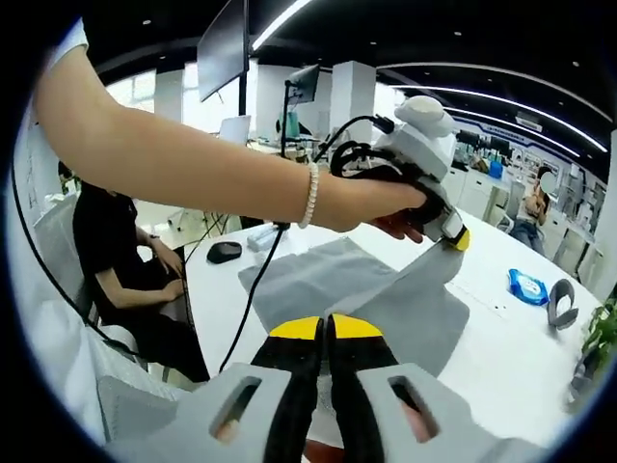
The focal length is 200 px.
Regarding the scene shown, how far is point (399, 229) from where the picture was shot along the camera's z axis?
238 mm

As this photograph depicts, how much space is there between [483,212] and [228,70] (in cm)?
283.8

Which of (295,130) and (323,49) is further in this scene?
(323,49)

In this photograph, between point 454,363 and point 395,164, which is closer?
point 395,164

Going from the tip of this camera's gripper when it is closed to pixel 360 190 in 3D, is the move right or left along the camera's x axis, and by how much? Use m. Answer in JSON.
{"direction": "right", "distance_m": 0.023}

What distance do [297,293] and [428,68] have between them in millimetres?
5081

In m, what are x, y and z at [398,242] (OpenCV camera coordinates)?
(0.249, 0.055, 0.610)

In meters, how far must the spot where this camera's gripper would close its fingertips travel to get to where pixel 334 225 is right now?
0.077

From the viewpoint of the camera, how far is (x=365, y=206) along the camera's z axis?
17.2 cm

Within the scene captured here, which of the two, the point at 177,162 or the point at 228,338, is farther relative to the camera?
the point at 228,338

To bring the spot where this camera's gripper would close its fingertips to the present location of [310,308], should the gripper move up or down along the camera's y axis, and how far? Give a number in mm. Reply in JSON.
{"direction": "down", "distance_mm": 110}

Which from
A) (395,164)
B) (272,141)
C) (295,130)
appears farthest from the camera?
(272,141)

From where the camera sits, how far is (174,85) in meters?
2.645

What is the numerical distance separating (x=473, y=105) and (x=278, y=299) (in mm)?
7136

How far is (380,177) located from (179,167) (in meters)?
0.176

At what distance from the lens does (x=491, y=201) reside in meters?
1.993

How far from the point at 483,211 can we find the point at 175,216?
4082mm

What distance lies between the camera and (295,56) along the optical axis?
334.9 cm

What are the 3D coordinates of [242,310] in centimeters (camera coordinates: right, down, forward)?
(-15.4, 17.0, 36.3)

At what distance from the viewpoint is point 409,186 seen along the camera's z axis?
0.579 feet

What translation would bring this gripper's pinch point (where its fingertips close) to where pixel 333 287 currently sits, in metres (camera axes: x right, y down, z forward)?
(0.019, 0.084, 0.310)

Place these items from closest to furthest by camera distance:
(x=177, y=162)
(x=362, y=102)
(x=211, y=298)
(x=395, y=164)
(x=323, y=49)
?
(x=177, y=162) → (x=395, y=164) → (x=211, y=298) → (x=323, y=49) → (x=362, y=102)

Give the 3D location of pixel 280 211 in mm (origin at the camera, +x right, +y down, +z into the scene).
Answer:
(-32, -11, 162)

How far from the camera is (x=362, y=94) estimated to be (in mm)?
3767

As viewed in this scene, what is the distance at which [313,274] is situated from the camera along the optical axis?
475mm

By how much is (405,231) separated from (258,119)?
456.9 cm

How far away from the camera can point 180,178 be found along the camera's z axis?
0.121 meters
